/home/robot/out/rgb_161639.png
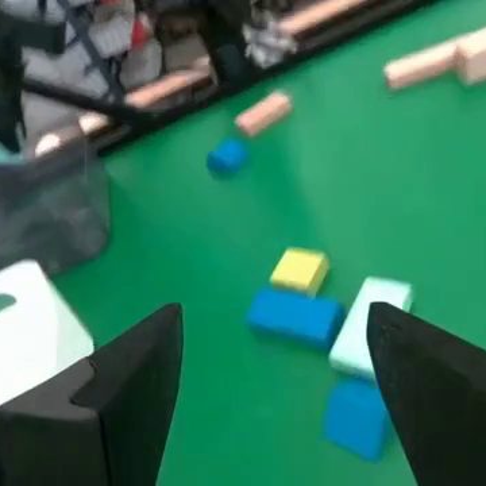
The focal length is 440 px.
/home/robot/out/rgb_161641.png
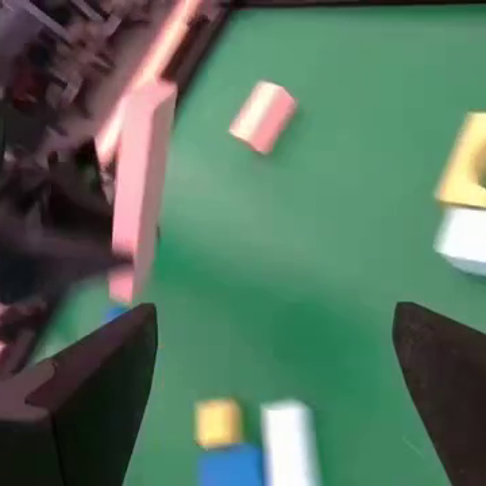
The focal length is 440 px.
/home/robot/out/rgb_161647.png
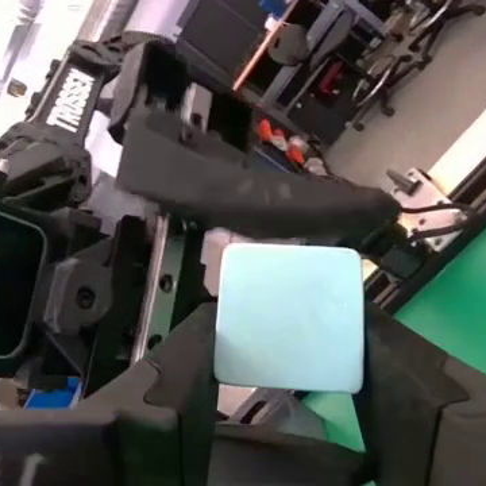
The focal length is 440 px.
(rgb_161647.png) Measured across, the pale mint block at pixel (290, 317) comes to 3cm.
